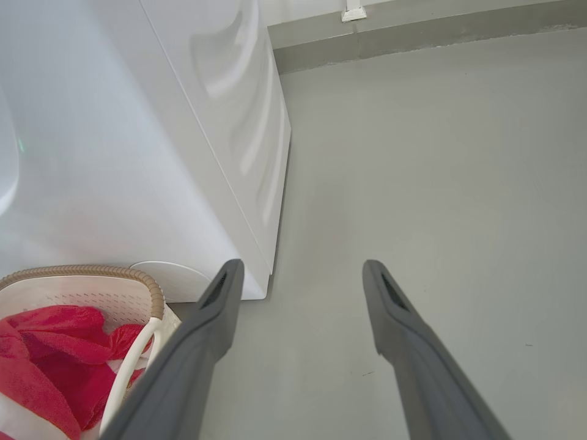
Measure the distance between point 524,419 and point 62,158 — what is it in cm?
50.2

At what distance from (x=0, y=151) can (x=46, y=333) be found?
22.4 centimetres

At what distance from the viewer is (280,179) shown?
1.859 feet

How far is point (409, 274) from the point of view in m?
0.428

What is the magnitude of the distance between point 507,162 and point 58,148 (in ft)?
2.097

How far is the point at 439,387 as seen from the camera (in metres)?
0.061

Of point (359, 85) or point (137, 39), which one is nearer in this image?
point (137, 39)

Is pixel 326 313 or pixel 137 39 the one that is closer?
pixel 137 39

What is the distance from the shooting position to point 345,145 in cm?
66.4

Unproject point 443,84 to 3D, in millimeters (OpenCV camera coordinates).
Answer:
(362, -326, 746)

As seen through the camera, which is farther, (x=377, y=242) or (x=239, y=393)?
(x=377, y=242)

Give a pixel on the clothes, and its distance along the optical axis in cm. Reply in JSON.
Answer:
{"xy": [43, 342], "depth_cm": 34.2}

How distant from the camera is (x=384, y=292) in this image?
0.292 ft

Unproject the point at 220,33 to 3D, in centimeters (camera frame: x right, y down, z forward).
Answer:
(-7.9, -20.0, 33.6)

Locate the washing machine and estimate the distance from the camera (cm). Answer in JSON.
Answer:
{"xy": [146, 152], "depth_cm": 23.3}

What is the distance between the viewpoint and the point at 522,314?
1.182ft

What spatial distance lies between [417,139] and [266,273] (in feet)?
1.421

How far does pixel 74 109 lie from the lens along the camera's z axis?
0.683ft

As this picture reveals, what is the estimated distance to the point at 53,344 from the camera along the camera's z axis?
1.129 feet

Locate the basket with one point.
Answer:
[146, 294]
